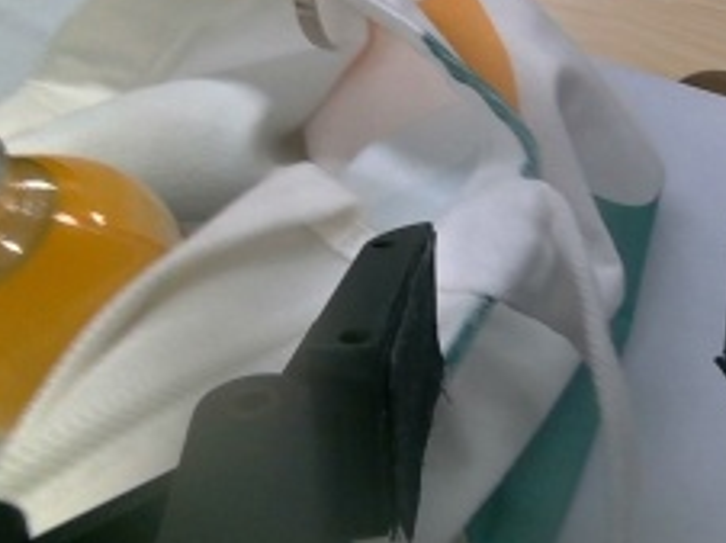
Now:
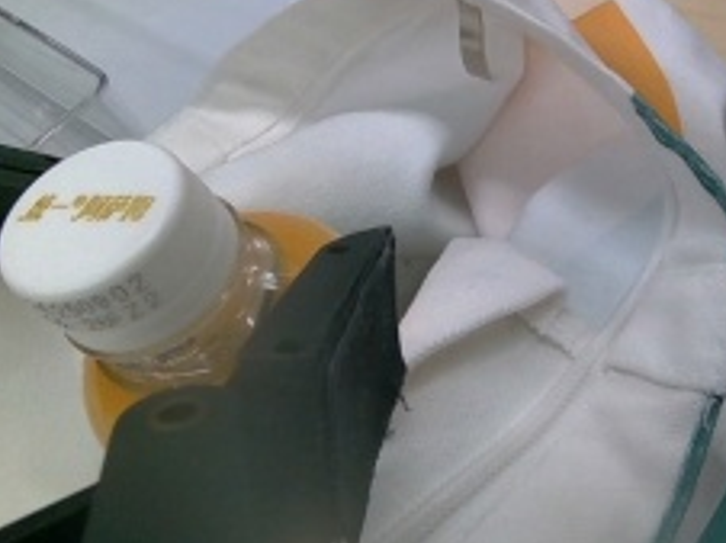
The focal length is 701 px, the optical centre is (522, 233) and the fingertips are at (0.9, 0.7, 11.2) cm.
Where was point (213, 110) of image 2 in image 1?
[57, 84]
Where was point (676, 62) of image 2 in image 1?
[516, 36]
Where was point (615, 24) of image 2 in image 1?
[464, 2]
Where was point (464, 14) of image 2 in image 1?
out of view
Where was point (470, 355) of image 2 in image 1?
[256, 259]
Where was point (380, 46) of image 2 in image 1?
[223, 20]
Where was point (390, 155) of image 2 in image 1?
[212, 115]
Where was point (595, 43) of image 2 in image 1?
[438, 18]
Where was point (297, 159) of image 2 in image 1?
[118, 118]
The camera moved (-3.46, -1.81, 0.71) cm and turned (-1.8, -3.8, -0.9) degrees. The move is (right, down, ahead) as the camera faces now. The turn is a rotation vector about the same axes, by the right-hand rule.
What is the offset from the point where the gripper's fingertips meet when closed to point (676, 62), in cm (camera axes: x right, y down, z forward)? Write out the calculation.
Match in image 1: (516, 36)
Lens distortion: small
Without the rotation = (516, 36) rotated by (1.8, 3.8, 0.9) degrees = (566, 12)
Shift in x = 566 − 676 = -110 px
Pixels from centre = 566 − 522 = 44 px
Depth = (focal length × move right − pixels from centre × move ahead) ÷ shift = (701 × (-3.46) − 44 × 0.71) ÷ (-110) = (-2425.46 − 31.24) ÷ (-110) = -2456.7 ÷ (-110) = 22.3 cm
Right of the camera = (x − centre x) × depth ÷ focal length = (676 − 522) × 22.3 ÷ 701 = 4.9 cm
Down from the camera = (y − centre y) × depth ÷ focal length = (62 − 233) × 22.3 ÷ 701 = -5.4 cm
From the fingertips = (right, down, depth) − fingertips = (4.9, -5.4, 22.3) − (0.9, 0.7, 11.2) = (4.0, -6.1, 11.1) cm
Would closing now pinch that exact spot? no
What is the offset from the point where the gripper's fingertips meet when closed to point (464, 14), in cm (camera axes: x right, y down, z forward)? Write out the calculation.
Match in image 1: out of view, so can't triangulate
Depth by eye ≈ 19.5 cm
Right of the camera = (x − centre x) × depth ÷ focal length = (464 − 522) × 19.5 ÷ 701 = -1.6 cm
Down from the camera = (y − centre y) × depth ÷ focal length = (14 − 233) × 19.5 ÷ 701 = -6.1 cm
From the fingertips = (right, down, depth) − fingertips = (-1.6, -6.1, 19.5) − (0.9, 0.7, 11.2) = (-2.5, -6.8, 8.3) cm
Would closing now pinch that exact spot? no
